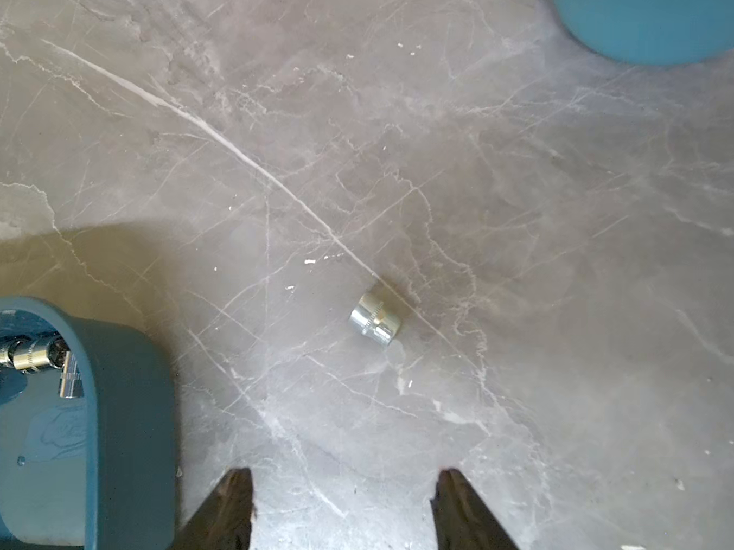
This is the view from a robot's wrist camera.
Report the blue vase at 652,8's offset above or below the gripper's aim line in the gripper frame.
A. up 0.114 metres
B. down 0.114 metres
A.
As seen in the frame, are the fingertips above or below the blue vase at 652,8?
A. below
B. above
A.
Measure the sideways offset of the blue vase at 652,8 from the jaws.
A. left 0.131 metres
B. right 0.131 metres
B.
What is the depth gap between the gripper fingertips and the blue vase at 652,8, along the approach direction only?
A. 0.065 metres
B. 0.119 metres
B.
